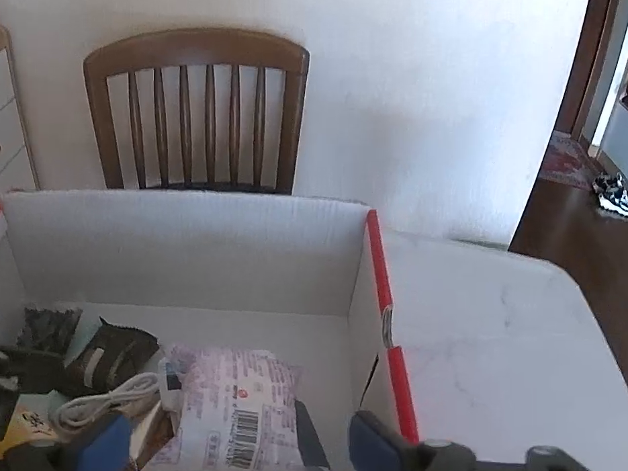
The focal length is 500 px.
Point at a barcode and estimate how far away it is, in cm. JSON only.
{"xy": [246, 424], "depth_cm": 22.0}
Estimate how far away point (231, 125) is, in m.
1.04
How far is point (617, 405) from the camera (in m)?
0.34
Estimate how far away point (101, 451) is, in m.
0.11
